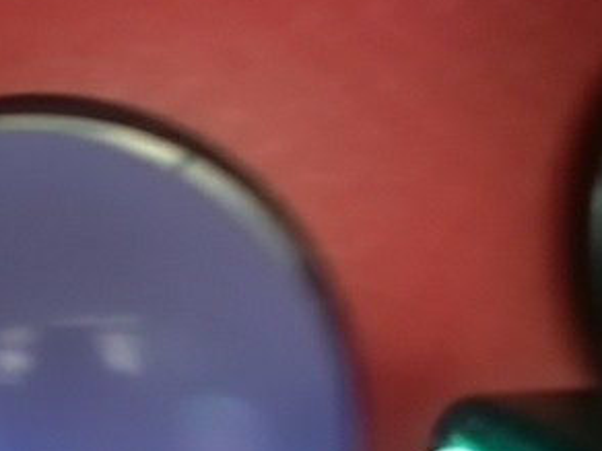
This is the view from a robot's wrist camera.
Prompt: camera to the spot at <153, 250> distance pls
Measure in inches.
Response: 2.8in

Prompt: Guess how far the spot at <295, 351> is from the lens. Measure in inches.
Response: 3.0in

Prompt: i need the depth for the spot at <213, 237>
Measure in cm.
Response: 7.4cm

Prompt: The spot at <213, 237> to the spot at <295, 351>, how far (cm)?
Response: 1.6cm

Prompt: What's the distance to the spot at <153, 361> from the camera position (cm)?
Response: 7.1cm

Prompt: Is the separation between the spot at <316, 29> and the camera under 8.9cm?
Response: no

